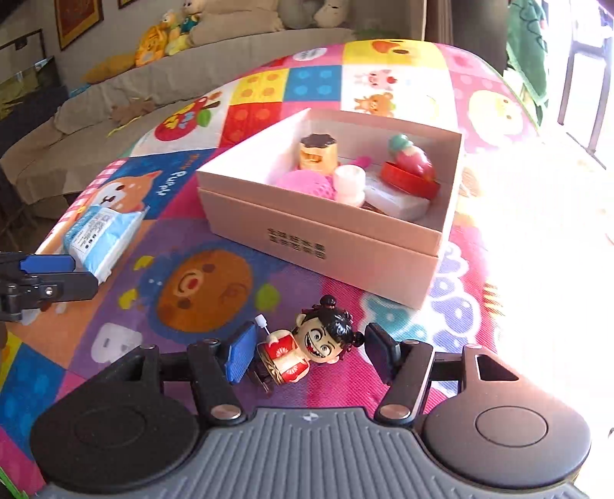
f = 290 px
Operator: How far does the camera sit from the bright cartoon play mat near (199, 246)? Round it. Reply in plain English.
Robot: It's 0.26 m away.
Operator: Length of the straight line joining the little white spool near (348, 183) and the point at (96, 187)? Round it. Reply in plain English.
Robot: Around 0.44 m.
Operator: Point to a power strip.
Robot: There isn't a power strip in this view.
